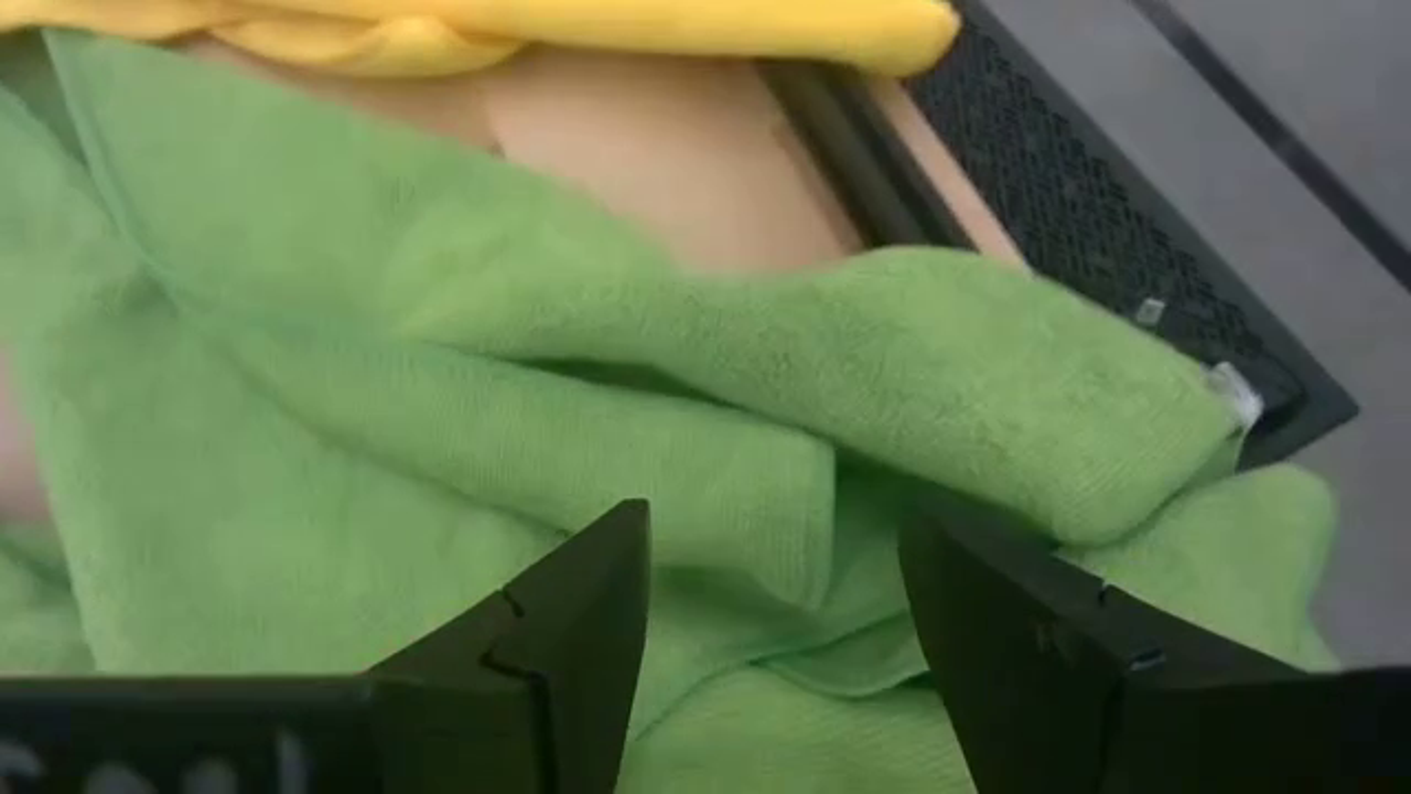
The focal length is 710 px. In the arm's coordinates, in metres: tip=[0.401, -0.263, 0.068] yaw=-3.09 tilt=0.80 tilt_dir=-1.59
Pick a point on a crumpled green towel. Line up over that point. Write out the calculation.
Crumpled green towel: pixel (660, 378)
Spot straight below the gripper: (746, 573)
Offset right in the image: about -0.020 m
Offset up in the image: about 0.043 m
Image right, in the arm's axes = (cos(yaw), sin(yaw)) = (cos(-3.09), sin(-3.09)) = (-0.999, -0.052)
Image up, in the arm's axes = (-sin(yaw), cos(yaw)) = (0.052, -0.999)
Move = offset right * image right + offset up * image up = -0.020 * (-0.999, -0.052) + 0.043 * (0.052, -0.999) = (0.022, -0.042) m
New position = tip + move = (0.401, -0.263) + (0.022, -0.042) = (0.423, -0.305) m
Distance to move = sqrt(0.022^2 + (-0.042)^2) = 0.047 m
Lined up already (within 0.02 m)? 0.047 >= 0.02, so no
